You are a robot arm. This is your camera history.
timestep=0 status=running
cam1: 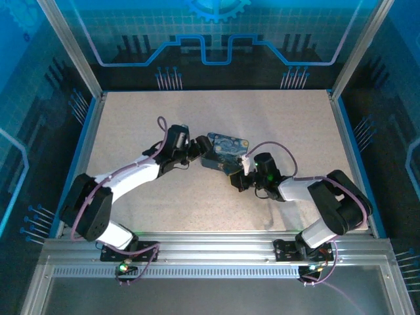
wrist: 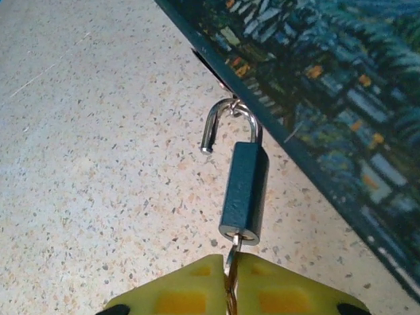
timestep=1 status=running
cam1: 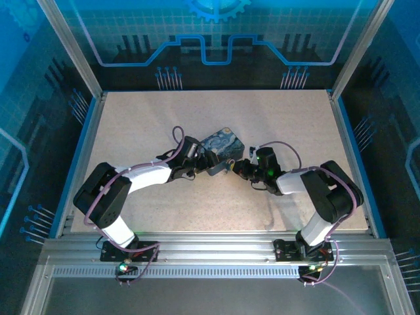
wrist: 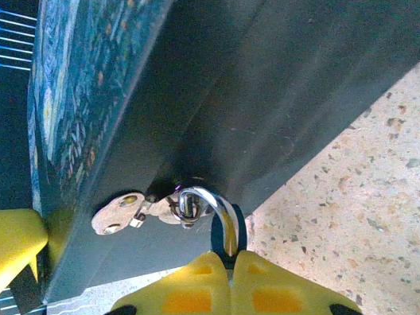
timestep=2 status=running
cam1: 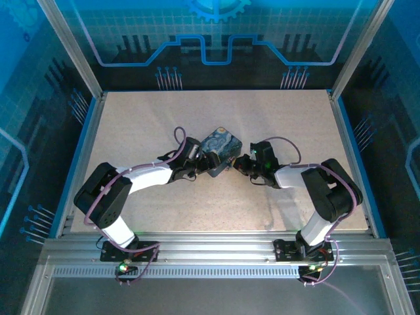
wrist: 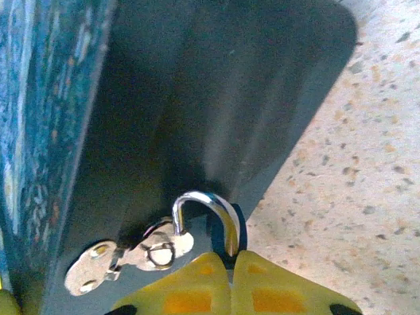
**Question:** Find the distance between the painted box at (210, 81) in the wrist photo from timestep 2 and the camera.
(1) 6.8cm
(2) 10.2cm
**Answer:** 1

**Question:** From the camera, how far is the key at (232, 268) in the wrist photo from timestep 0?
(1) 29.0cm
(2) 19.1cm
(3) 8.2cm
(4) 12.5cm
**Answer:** 3

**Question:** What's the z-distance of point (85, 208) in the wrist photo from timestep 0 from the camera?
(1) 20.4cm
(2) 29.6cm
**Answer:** 1

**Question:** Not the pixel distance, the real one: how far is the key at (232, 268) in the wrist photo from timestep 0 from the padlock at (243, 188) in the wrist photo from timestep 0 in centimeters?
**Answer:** 2.2cm

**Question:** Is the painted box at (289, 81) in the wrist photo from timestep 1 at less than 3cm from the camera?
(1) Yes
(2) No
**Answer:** 2

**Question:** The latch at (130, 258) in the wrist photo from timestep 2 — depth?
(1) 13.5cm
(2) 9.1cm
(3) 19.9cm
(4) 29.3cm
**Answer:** 2

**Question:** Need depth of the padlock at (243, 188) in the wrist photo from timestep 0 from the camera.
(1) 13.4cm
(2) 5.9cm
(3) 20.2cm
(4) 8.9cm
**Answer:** 4

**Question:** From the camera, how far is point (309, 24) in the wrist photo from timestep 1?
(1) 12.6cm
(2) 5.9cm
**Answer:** 2

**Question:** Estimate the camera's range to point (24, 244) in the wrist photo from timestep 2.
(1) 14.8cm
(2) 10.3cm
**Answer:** 2

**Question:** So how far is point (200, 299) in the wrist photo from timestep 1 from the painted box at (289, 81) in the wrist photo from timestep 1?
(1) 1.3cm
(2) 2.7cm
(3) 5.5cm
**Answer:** 3

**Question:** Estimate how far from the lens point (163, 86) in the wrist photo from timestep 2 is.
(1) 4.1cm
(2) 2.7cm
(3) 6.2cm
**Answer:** 3

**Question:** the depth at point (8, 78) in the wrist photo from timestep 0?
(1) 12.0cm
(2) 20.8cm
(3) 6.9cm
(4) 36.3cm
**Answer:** 4

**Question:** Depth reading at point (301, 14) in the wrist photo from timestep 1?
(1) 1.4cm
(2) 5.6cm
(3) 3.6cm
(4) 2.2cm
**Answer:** 2

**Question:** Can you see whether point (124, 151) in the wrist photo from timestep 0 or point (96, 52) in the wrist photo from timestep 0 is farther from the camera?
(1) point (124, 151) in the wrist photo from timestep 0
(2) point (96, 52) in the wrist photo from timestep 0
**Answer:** 2

